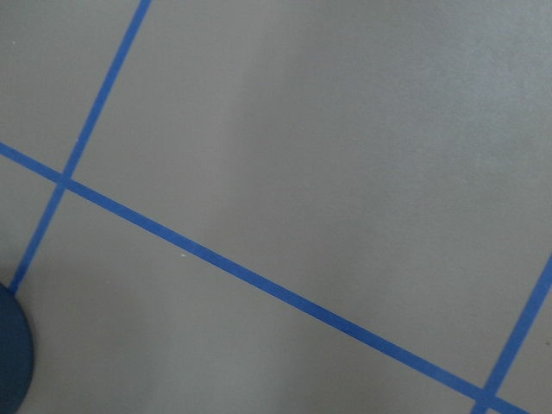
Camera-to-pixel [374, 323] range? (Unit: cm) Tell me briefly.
Close to 31.2 cm.
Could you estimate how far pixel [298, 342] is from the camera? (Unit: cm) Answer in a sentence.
That's 32.0 cm.
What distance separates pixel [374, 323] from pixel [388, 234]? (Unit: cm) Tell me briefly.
Best guess: 7.0 cm.
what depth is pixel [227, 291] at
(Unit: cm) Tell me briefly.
Approximately 33.2 cm.
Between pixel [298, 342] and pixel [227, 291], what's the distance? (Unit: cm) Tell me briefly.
Somewhere around 7.1 cm.
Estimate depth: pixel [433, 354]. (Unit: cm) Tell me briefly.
Around 30.3 cm.
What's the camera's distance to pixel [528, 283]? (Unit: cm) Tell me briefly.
Looks like 29.5 cm.
